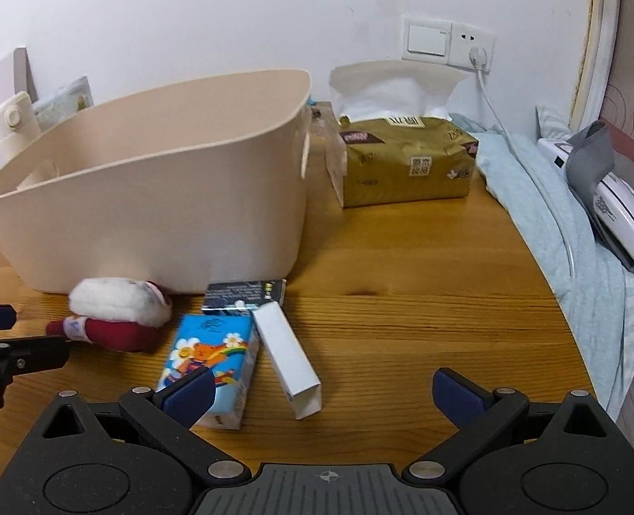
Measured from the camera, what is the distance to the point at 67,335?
0.583 ft

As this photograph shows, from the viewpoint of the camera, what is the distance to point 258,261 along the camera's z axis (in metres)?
0.207

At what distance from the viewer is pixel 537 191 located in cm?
32.9

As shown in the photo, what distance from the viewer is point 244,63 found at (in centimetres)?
53.2

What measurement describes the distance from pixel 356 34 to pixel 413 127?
0.338 m

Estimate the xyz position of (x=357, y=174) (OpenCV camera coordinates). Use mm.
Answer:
(34, -71, 285)

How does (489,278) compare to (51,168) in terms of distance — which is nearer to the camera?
(489,278)

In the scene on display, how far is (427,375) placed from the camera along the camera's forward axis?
0.598 ft

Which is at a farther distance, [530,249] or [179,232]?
[530,249]

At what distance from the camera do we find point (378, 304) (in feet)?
0.740

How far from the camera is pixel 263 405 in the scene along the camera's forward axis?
0.572 ft

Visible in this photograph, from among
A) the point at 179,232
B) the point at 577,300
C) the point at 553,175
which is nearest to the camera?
the point at 179,232

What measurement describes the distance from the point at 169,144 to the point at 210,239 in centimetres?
21.8

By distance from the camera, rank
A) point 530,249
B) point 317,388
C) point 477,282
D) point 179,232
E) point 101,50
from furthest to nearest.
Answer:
point 101,50, point 530,249, point 477,282, point 179,232, point 317,388

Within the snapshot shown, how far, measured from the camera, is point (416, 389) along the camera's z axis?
0.176 meters

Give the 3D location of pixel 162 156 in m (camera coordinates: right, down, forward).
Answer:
(-0.074, -0.050, 0.147)

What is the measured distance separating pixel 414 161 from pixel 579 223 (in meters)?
0.232

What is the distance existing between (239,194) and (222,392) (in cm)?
10.0

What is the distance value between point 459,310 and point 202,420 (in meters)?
0.178

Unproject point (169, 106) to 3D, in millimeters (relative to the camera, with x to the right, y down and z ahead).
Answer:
(-156, -164, 313)

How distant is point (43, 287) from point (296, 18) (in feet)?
1.762

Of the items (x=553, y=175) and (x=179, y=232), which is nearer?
(x=179, y=232)

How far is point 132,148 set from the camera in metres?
0.341
